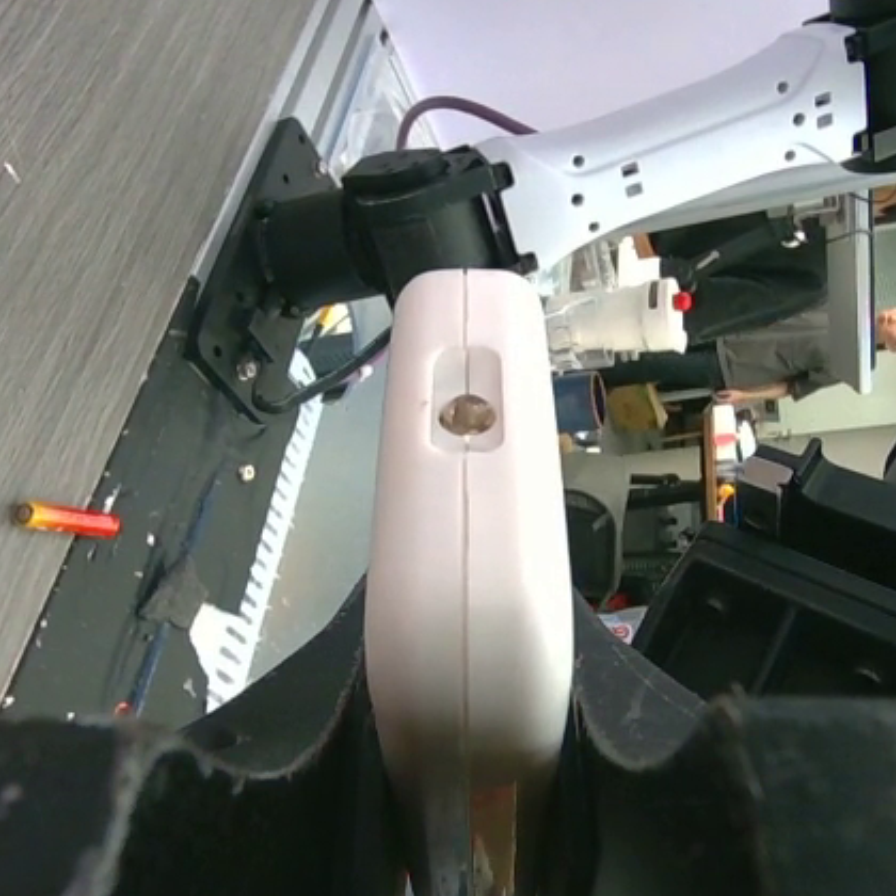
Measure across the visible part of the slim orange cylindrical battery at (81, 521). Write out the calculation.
Physical span ≈ 4.4 cm
Opposite edges: (13, 513), (121, 526)
Span in the image = √((121 − 13)² + (526 − 513)²) = 109 px
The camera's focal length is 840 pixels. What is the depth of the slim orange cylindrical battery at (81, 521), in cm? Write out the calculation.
Distance from the camera = focal length × physical span / span in the image = 840 × 4.4 / 109 = 33.9 cm
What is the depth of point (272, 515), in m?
0.467
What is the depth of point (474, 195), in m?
0.407
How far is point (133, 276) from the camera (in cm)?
38.6
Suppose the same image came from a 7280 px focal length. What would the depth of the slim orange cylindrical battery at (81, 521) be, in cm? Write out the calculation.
Distance from the camera = focal length × physical span / span in the image = 7280 × 4.4 / 109 = 293.9 cm
